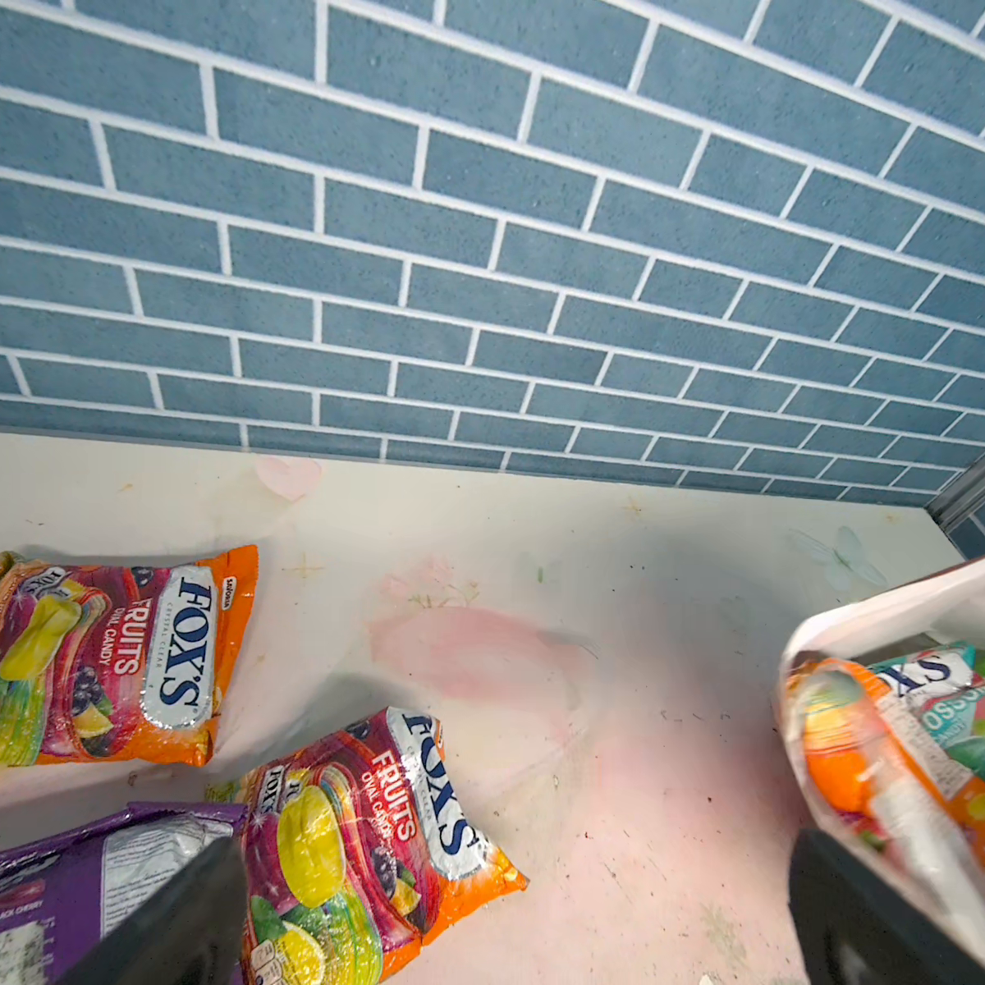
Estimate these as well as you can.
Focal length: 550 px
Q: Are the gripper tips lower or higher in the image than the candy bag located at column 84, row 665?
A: lower
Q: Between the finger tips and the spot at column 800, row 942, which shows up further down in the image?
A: the spot at column 800, row 942
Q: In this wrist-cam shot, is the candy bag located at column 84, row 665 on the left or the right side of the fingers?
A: left
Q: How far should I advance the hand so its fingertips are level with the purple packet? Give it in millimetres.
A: 77
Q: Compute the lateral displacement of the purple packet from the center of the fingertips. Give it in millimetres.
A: 201 to the left
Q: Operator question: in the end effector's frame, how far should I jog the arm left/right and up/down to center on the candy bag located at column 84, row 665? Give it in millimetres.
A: 231 to the left and 104 down
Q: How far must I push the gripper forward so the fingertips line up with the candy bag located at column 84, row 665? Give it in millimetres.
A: 181
